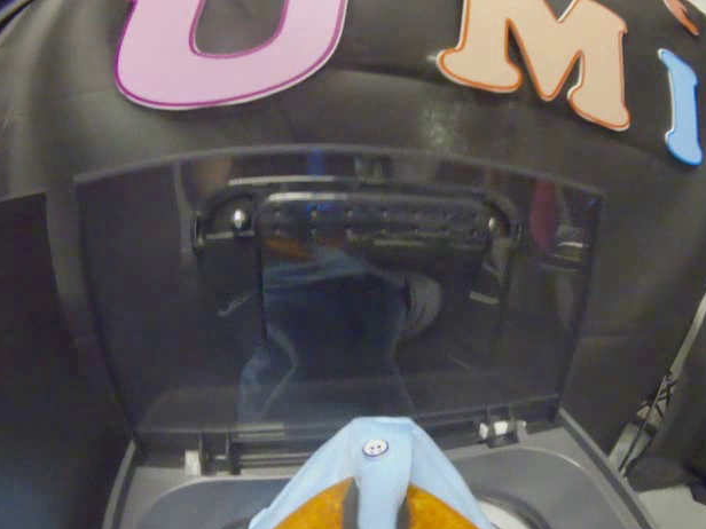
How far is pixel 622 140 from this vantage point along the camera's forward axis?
0.467m

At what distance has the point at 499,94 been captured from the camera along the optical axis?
41.3 cm

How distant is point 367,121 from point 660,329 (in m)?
0.772

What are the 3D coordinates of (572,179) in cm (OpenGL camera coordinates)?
(31.0, 15.9, -47.2)

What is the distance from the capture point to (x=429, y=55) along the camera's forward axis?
0.384m

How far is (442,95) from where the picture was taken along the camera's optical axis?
1.325ft

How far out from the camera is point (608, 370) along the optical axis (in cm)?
61.9

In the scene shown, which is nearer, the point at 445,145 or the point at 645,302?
the point at 445,145

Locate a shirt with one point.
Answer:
(374, 458)

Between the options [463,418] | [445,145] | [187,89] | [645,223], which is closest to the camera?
[463,418]

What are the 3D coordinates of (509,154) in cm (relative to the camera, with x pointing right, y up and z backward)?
(19.5, 17.4, -44.2)

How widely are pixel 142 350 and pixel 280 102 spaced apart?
317 mm

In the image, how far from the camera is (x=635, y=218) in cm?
51.7

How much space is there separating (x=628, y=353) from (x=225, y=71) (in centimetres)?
89.2

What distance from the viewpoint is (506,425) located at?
28.4 cm

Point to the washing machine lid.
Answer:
(336, 287)

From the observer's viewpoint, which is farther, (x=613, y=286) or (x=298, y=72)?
(x=613, y=286)

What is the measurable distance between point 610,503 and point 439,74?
1.719ft

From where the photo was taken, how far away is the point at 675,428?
1.937 feet
